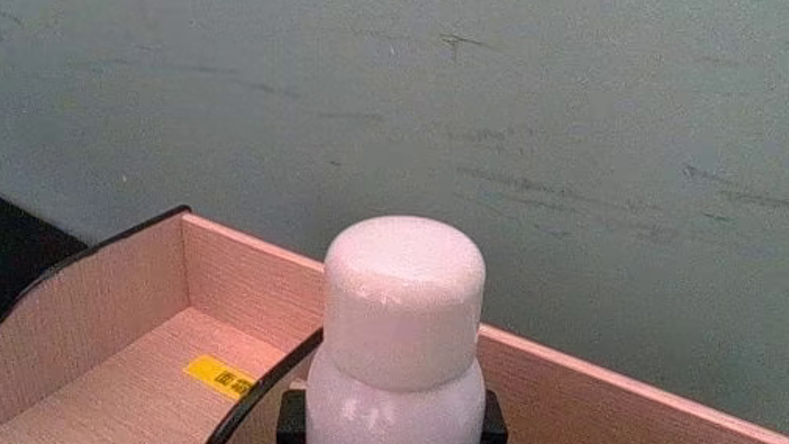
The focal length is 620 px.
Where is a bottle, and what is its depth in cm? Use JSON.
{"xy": [392, 388], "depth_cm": 12.1}
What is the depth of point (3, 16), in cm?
49.2
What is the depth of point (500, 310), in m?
0.316
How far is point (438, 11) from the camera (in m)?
0.275
